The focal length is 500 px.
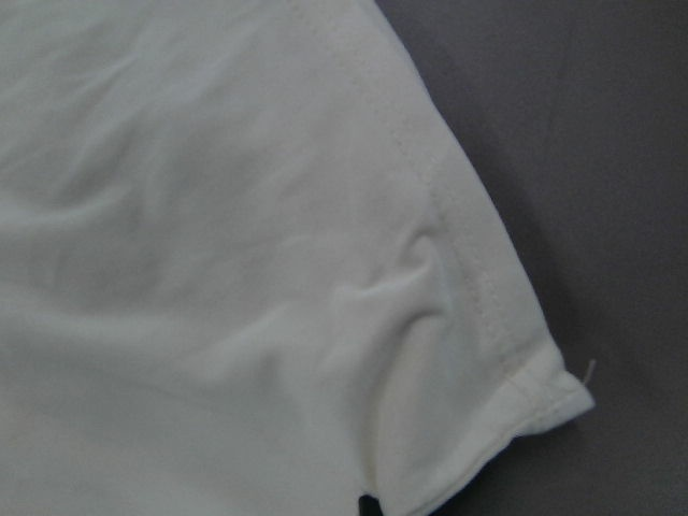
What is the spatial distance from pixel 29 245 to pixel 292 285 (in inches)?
3.72

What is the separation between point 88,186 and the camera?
0.171 m

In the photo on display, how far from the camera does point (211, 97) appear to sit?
0.542 feet

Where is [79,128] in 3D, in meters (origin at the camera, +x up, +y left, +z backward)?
(0.044, 0.092, -0.171)

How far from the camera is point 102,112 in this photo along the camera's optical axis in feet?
0.557

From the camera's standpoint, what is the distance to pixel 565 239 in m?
0.158

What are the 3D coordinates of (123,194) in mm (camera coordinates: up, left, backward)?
(21, 76, -169)

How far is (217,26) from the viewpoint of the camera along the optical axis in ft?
0.549

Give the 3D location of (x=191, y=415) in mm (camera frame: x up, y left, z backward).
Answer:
(-53, 51, -165)

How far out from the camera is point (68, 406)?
0.562 ft

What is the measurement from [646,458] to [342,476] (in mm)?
95

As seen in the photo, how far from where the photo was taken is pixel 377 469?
15.6 centimetres

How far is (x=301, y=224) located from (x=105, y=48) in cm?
9.0

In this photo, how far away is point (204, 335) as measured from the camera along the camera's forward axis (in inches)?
6.40

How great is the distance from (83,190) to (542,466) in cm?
17.7

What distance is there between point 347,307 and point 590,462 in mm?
90

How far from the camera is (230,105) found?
0.540ft

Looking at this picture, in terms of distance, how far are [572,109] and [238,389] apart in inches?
5.52
